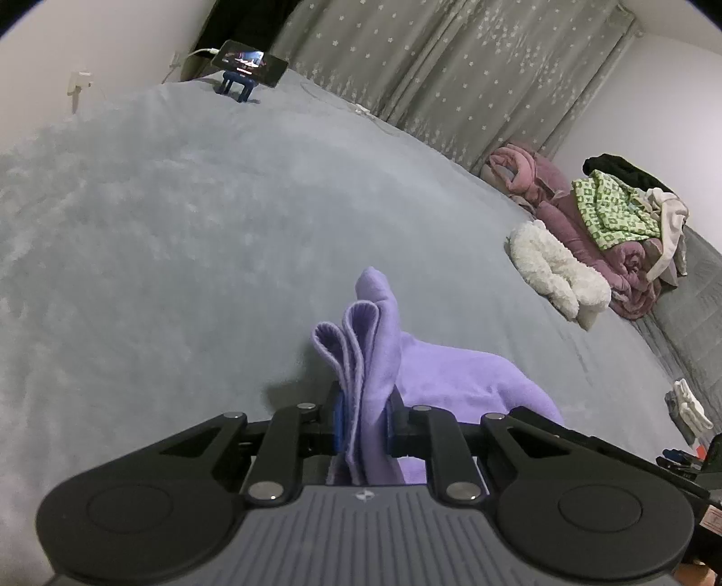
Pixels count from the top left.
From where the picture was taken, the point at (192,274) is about 0.193m away.
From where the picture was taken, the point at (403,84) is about 1.832m away.
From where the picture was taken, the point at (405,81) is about 1.819m away.
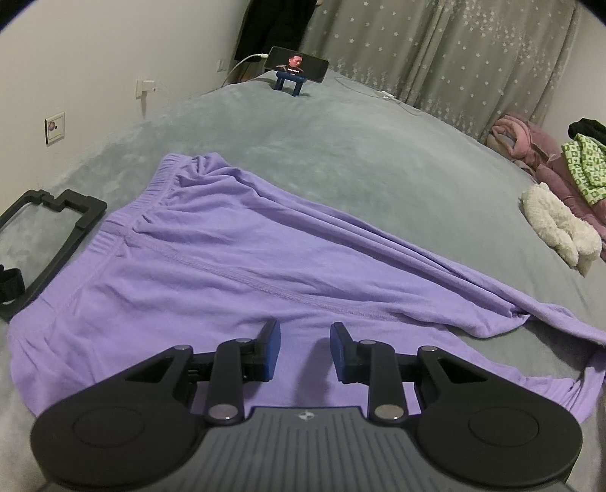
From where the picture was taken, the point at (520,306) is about 0.242m away.
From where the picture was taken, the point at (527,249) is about 0.398m away.
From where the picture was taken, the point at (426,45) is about 1.543m away.
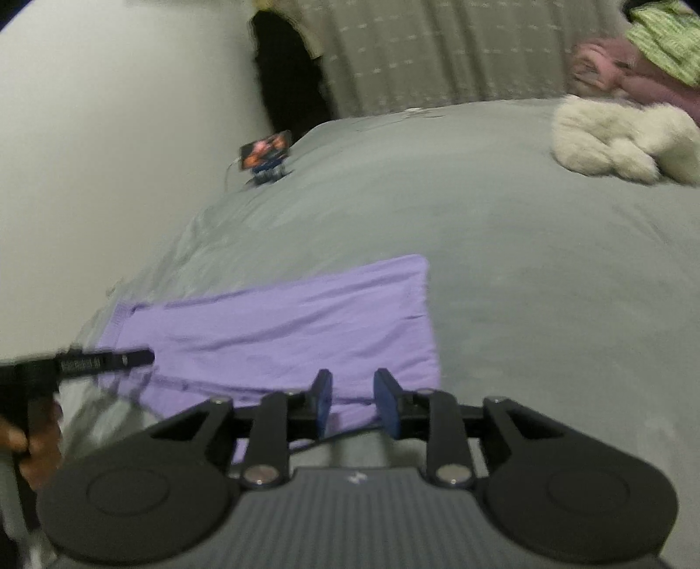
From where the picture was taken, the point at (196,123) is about 1.362m away.
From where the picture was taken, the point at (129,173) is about 1.017m away.
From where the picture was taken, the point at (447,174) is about 0.465m away.
